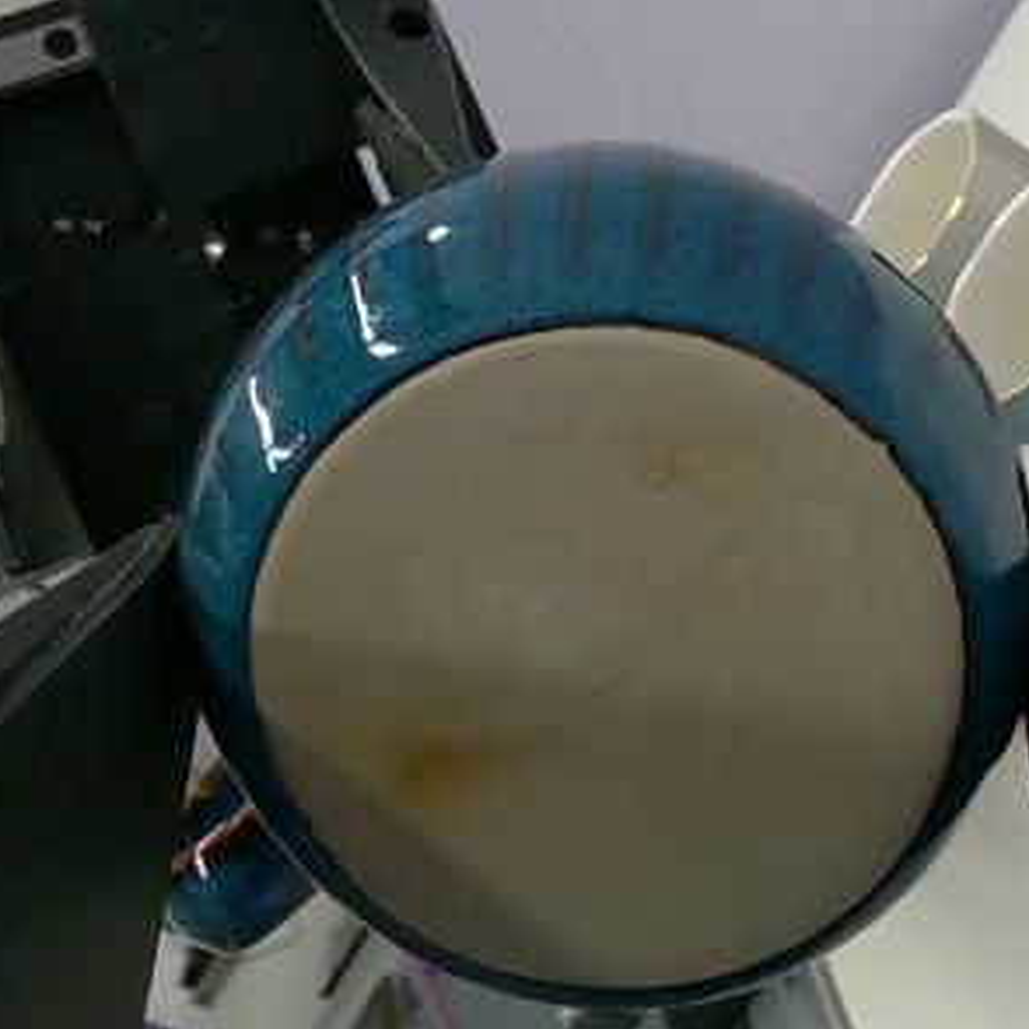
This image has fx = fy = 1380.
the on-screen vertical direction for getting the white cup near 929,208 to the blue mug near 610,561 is down
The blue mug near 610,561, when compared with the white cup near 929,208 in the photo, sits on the left.
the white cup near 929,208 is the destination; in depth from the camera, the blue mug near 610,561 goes farther
